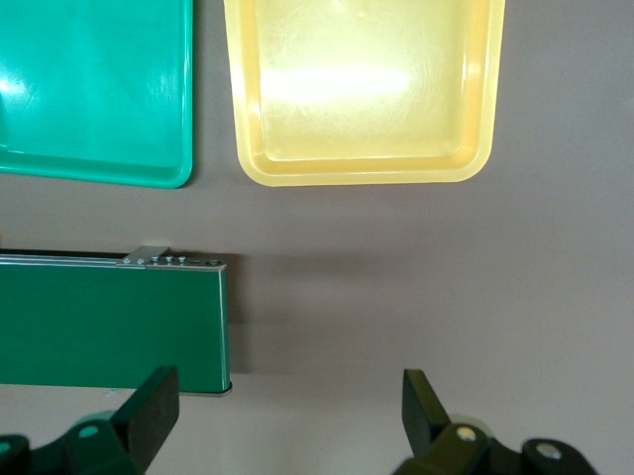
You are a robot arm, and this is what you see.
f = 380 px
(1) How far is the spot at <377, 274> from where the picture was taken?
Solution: 18.4 in
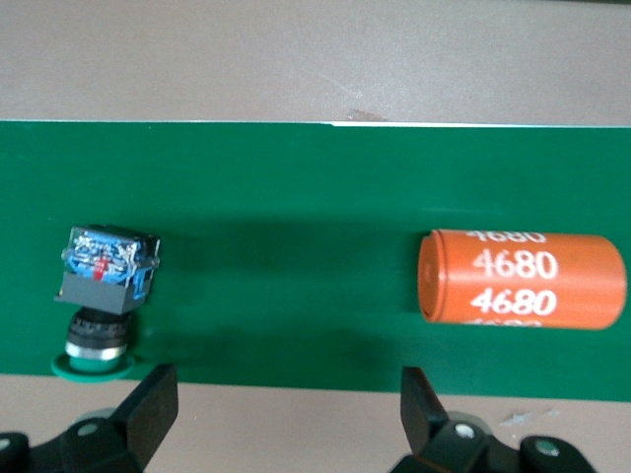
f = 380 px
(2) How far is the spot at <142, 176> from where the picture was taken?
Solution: 7.9 in
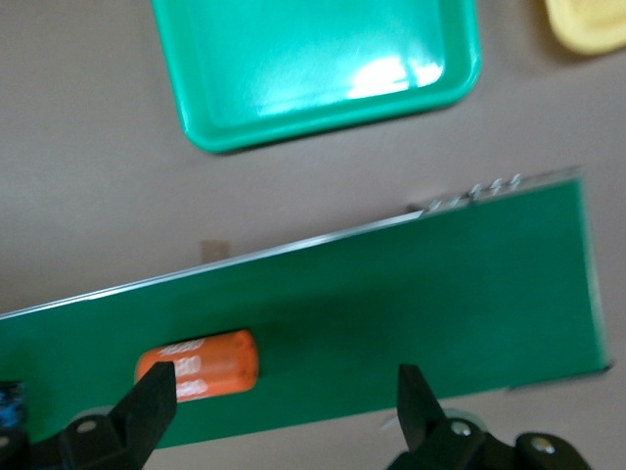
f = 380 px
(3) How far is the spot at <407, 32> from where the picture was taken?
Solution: 12.5 in
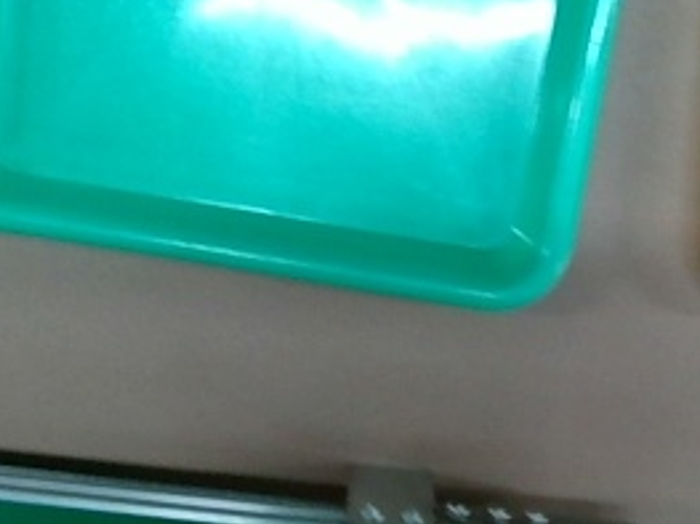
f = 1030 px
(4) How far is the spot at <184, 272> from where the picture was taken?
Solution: 16.7 in
